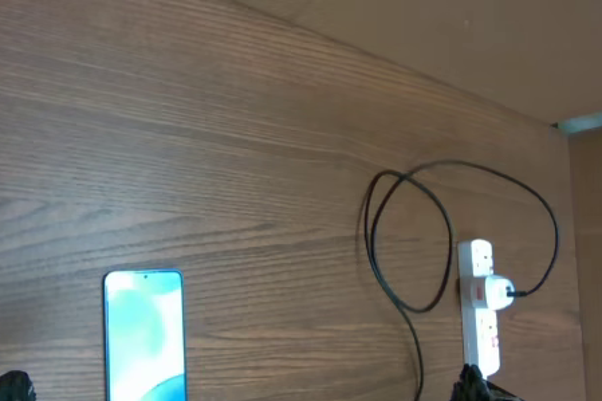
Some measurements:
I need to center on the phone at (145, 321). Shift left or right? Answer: left
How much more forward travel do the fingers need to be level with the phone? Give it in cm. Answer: 26.4 cm
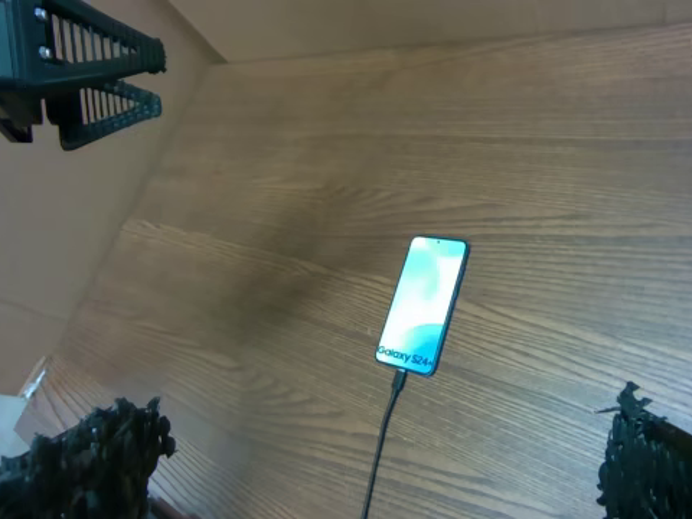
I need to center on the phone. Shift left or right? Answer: right
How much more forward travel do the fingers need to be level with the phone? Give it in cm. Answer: 36.8 cm
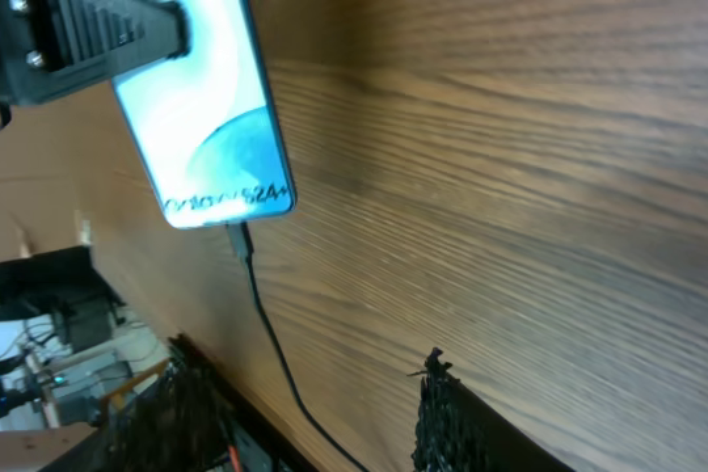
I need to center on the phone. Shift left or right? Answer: left
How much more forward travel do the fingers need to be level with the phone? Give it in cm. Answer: 12.6 cm
